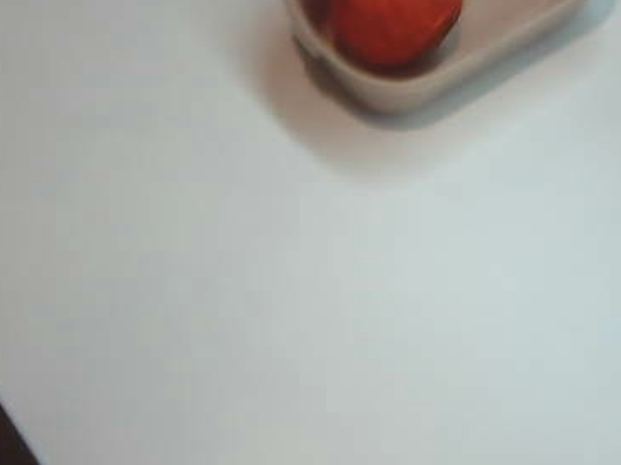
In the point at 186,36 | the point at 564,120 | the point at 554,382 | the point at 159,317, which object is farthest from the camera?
the point at 186,36

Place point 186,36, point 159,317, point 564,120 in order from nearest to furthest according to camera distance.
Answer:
point 159,317 < point 564,120 < point 186,36

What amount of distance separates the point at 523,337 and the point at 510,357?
0.01 m

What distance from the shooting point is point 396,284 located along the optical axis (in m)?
0.38

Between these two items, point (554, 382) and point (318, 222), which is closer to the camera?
point (554, 382)

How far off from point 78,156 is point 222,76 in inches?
3.50

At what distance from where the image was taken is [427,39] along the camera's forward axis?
395 millimetres

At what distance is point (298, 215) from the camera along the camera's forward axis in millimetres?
402

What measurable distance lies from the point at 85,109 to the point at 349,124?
0.14m

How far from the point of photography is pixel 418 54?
405mm

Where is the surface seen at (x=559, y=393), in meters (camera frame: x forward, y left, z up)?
(0.351, -0.116, -0.076)

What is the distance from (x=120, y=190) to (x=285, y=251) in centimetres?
9.3

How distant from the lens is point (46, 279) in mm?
395

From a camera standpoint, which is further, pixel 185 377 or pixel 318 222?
pixel 318 222

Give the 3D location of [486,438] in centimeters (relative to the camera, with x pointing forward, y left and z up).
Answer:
(34.4, -8.0, -9.4)

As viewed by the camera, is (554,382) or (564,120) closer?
(554,382)

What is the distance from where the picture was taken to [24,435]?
0.36m

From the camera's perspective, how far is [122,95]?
1.449 feet

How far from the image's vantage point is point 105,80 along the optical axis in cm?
44.7

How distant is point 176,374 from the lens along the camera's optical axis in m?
0.37

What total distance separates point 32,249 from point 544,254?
257 mm

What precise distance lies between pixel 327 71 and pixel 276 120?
4.3cm

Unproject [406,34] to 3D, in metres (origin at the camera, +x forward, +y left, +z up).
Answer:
(0.389, -0.049, 0.100)
